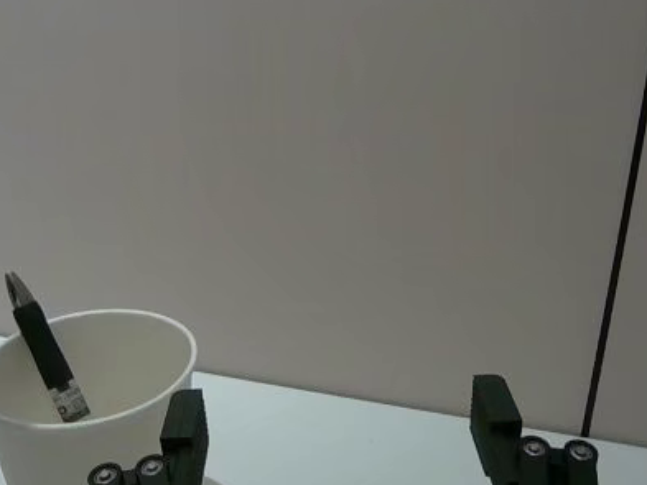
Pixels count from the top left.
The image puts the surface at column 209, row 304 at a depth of 45.7cm.
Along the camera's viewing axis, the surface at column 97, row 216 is 44.8cm out.
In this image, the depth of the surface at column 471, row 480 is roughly 38.8cm.
